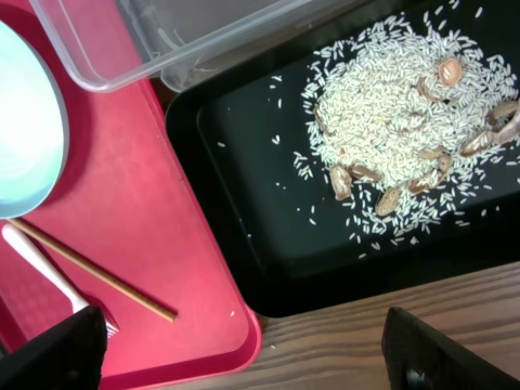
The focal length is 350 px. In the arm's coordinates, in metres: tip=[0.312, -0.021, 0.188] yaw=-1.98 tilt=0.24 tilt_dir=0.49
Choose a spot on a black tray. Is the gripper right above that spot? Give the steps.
Black tray: at (298, 270)
Where the gripper would land: (291, 172)
Error right in the picture ≈ 0.009 m
Error up in the picture ≈ -0.086 m
Picture right, in the arm's axes = (cos(yaw), sin(yaw)) = (cos(-1.98), sin(-1.98)) = (-0.398, -0.917)
Picture up, in the arm's axes = (-sin(yaw), cos(yaw)) = (0.917, -0.398)
Move = error right · picture right + error up · picture up = 0.009 · (-0.398, -0.917) + (-0.086) · (0.917, -0.398) = (-0.082, 0.026) m
New position = tip + move = (0.312, -0.021) + (-0.082, 0.026) = (0.230, 0.005) m
Distance to move = √((-0.082)² + 0.026²) = 0.086 m
Lined up (within 0.02 m)? 0.086 ≥ 0.02, so no
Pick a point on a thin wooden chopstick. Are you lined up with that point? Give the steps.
Thin wooden chopstick: at (16, 222)
Where the gripper would land: (291, 172)
Error right in the picture ≈ -0.269 m
Error up in the picture ≈ -0.064 m
Picture right, in the arm's axes = (cos(yaw), sin(yaw)) = (cos(-1.98), sin(-1.98)) = (-0.398, -0.917)
Picture up, in the arm's axes = (-sin(yaw), cos(yaw)) = (0.917, -0.398)
Move = error right · picture right + error up · picture up = -0.269 · (-0.398, -0.917) + (-0.064) · (0.917, -0.398) = (0.048, 0.272) m
New position = tip + move = (0.312, -0.021) + (0.048, 0.272) = (0.360, 0.251) m
Distance to move = √(0.048² + 0.272²) = 0.276 m
Lined up (within 0.02 m)? 0.276 ≥ 0.02, so no
